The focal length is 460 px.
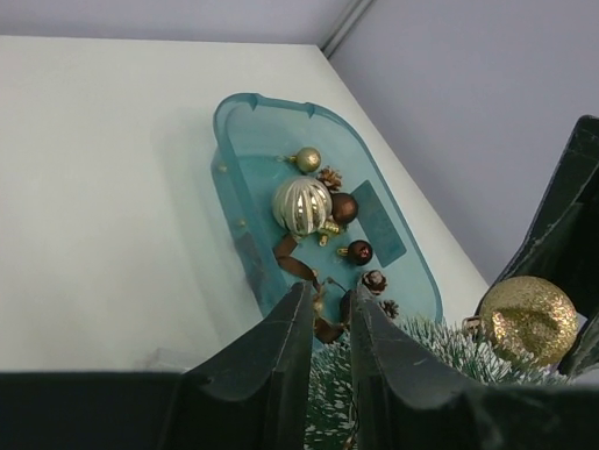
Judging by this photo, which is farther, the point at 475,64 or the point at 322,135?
the point at 475,64

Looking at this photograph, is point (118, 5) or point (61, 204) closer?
point (61, 204)

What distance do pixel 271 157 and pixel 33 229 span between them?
33.0 cm

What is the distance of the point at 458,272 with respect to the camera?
0.789 m

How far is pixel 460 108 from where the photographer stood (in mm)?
827

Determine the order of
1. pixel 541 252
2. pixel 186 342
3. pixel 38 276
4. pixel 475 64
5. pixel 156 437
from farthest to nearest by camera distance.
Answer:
pixel 475 64 → pixel 186 342 → pixel 38 276 → pixel 541 252 → pixel 156 437

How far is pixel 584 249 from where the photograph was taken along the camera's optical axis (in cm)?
23.4

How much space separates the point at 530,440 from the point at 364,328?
72mm

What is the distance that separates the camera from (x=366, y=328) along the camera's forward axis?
101 mm

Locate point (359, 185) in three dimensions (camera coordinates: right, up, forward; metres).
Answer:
(0.090, 0.058, 0.671)

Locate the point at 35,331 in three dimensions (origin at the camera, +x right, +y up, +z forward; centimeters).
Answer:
(-22.2, -9.0, 39.0)

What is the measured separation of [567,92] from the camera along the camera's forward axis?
706 millimetres

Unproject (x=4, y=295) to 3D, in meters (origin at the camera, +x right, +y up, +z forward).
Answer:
(-0.249, -0.060, 0.393)

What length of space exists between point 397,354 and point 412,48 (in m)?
0.877

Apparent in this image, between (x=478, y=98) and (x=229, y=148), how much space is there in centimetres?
50.6

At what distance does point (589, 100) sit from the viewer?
68.8 cm

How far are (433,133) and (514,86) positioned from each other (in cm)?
16.8

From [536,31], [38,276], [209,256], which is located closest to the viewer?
[38,276]

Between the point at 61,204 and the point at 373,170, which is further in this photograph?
the point at 373,170

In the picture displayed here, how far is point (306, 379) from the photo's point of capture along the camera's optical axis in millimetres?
112

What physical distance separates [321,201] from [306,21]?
458 mm

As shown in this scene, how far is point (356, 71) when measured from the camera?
951 mm

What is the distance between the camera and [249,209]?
496mm
